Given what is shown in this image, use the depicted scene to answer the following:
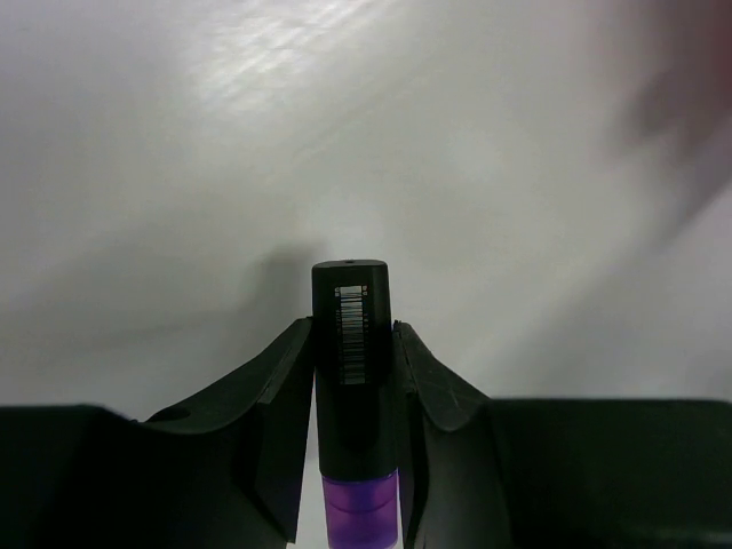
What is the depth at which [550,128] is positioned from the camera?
0.694 ft

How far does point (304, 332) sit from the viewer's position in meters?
0.13

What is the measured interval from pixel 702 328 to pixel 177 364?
374 millimetres

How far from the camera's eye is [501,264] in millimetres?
228

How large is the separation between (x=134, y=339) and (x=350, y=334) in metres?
0.08

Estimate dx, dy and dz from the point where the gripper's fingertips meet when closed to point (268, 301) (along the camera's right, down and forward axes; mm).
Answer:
(-34, -8, 29)

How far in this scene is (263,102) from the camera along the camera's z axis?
153 millimetres

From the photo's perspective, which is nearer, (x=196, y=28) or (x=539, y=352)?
(x=196, y=28)

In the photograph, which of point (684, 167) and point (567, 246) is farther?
point (684, 167)

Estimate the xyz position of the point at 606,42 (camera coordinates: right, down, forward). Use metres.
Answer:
(0.111, -0.109, 0.209)

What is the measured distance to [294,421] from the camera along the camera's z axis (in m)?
0.10

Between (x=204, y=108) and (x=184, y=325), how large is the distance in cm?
7.8

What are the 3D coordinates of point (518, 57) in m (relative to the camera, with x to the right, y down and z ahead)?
(0.064, -0.093, 0.191)

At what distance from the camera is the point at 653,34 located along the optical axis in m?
0.22

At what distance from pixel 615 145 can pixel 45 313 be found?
0.27 meters

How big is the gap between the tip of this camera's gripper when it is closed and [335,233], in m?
0.05

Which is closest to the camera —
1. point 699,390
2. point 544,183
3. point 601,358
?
point 544,183

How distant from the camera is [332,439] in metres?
0.14

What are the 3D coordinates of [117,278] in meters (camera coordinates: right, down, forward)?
(-0.086, 0.001, 0.151)

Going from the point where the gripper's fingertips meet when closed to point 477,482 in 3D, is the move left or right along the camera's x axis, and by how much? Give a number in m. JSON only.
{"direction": "right", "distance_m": 0.016}

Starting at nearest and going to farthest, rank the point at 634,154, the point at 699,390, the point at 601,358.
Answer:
1. the point at 634,154
2. the point at 601,358
3. the point at 699,390

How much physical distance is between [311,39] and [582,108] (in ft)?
0.45

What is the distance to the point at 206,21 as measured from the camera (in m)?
0.14

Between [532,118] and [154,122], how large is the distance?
15.8cm

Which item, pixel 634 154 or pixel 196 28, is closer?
pixel 196 28

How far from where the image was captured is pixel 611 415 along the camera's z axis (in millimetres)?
33

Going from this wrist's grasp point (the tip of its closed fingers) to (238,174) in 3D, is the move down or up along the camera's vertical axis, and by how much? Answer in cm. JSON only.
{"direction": "up", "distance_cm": 5.4}
